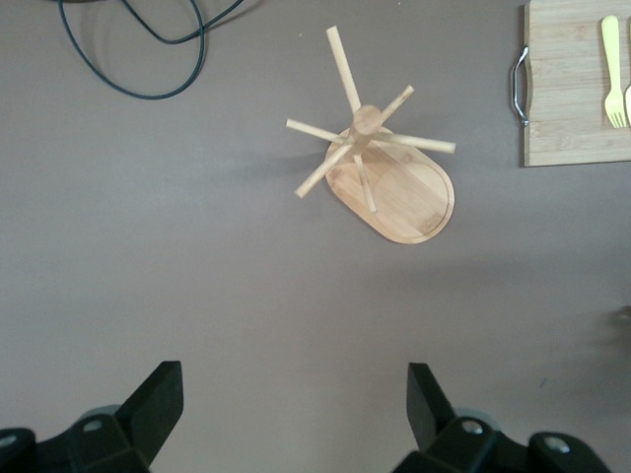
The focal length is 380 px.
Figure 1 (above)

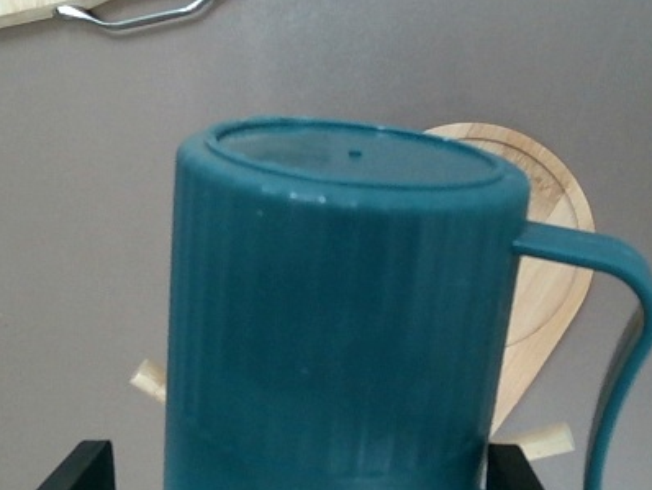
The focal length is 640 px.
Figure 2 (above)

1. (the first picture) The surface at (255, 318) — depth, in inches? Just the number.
25
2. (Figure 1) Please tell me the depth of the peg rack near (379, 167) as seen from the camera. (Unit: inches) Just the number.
23
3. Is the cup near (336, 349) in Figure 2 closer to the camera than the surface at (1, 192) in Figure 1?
yes
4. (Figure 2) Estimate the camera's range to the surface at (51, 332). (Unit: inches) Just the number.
16
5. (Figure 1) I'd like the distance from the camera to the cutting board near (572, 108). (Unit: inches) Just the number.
22
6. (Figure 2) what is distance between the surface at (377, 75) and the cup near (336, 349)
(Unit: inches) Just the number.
11
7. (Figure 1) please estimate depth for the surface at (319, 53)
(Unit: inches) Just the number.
23
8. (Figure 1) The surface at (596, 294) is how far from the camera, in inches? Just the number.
24
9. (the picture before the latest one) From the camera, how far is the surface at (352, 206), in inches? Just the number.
24
